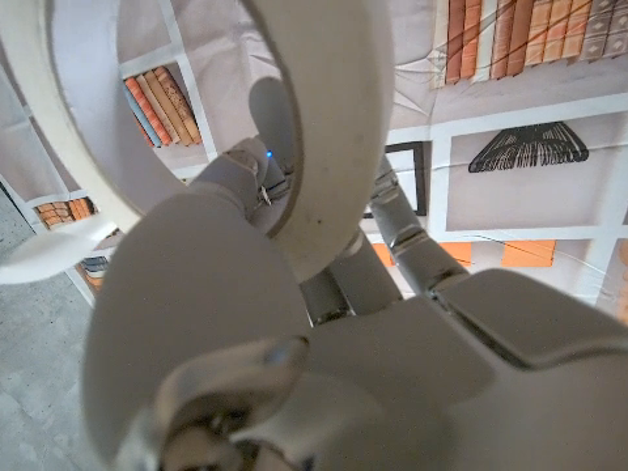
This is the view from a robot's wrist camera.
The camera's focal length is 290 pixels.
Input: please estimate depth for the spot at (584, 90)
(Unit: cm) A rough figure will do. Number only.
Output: 35
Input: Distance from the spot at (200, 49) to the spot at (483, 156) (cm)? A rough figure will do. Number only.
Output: 38
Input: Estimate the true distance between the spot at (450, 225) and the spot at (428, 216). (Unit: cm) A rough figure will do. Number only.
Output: 3
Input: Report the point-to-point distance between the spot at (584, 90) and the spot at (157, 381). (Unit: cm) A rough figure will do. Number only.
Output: 45
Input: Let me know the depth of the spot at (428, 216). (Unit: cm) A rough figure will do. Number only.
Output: 44
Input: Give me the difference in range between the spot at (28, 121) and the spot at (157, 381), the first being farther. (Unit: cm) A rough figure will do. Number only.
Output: 45
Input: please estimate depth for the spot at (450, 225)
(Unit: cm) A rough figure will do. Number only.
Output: 44
